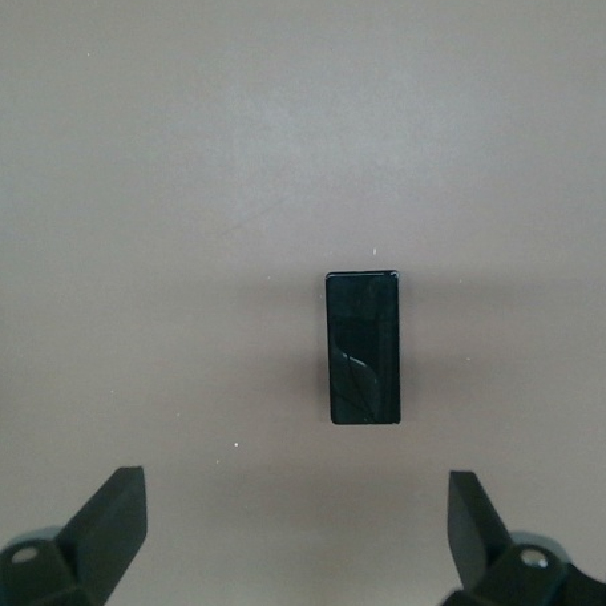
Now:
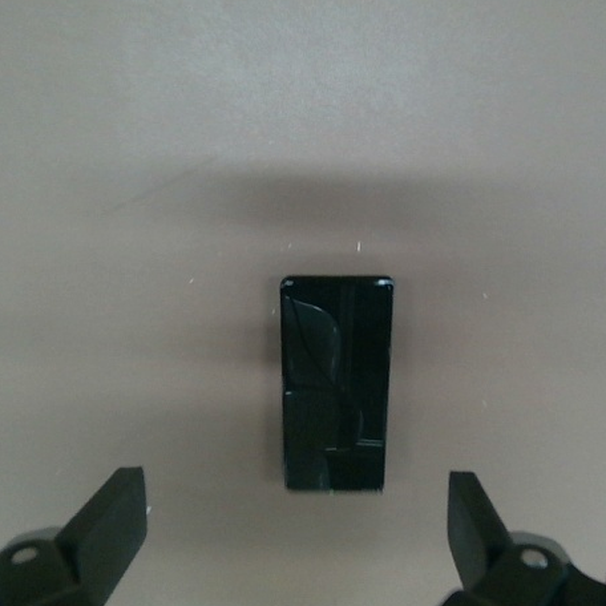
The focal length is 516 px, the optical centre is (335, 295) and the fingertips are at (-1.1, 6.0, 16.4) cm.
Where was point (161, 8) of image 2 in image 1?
[253, 117]
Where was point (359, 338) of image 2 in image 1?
[378, 314]
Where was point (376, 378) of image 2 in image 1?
[391, 340]
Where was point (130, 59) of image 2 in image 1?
[235, 145]
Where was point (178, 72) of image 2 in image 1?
[262, 151]
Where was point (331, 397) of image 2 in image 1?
[361, 356]
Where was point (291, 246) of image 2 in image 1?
[331, 253]
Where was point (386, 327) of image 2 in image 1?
[395, 305]
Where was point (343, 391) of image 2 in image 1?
[369, 352]
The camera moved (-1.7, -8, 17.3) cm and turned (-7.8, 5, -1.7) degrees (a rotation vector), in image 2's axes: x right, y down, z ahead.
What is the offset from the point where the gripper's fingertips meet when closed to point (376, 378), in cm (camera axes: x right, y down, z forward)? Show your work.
Same point in image 1: (391, 340)
Lens distortion: small
Corrected for the turn = (391, 340) rotated by (7.8, -5, 1.7) degrees = (345, 270)
Shift in y = 270 - 378 = -108 px
Pixels from centre = 270 - 295 = -25 px
Depth = (focal length * move down - pixels from centre * move ahead) / shift = (516 * (-8) - (-25) * 17.3) / (-108) = (-4128 - (-432.5)) / (-108) = -3695.5 / (-108) = 34.2 cm
Right of the camera = (x - centre x) * depth / focal length = (376 - 335) * 34.2 / 516 = 2.7 cm
Down from the camera = (y - centre y) * depth / focal length = (378 - 295) * 34.2 / 516 = 5.5 cm
From the fingertips = (right, down, depth) - fingertips = (2.7, 5.5, 34.2) - (-1.1, 6.0, 16.4) = (3.8, -0.5, 17.8) cm
Would the fingertips close on that exact spot? no
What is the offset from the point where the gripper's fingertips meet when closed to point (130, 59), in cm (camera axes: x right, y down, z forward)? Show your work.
Same point in image 1: (235, 145)
Lens distortion: small
Corrected for the turn = (235, 145) rotated by (7.8, -5, 1.7) degrees = (187, 57)
Shift in x = 187 - 130 = 57 px
Pixels from centre = 187 - 335 = -148 px
Depth = (focal length * move right - pixels from centre * move ahead) / shift = (516 * (-1.7) - (-148) * 17.3) / 57 = (-877.2 - (-2560.4)) / 57 = 1683.2 / 57 = 29.5 cm
Right of the camera ~ -11.8 cm
Down from the camera ~ -13.7 cm
From the fingertips = (right, down, depth) - fingertips = (-11.8, -13.7, 29.5) - (-1.1, 6.0, 16.4) = (-10.7, -19.7, 13.1) cm
Would the fingertips close on that exact spot? no
